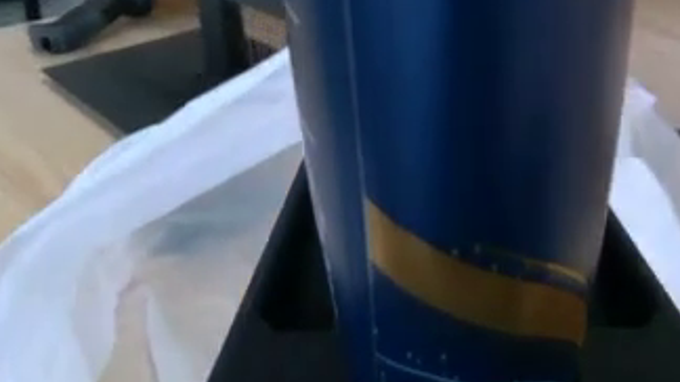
Prompt: Which sits further from the lens, the shopping bag at 28,338 or pixel 259,215?
Response: Pixel 259,215

Prompt: 0.04 meters — is pixel 246,349 closer than that to the camera? Answer yes or no.
Response: No

Prompt: Depth of pixel 219,17 from the viewer? Round it.
Response: 0.58 meters

Prompt: How far does pixel 126,55 lie from the point of view of this shot? Round it.
Response: 0.67 meters

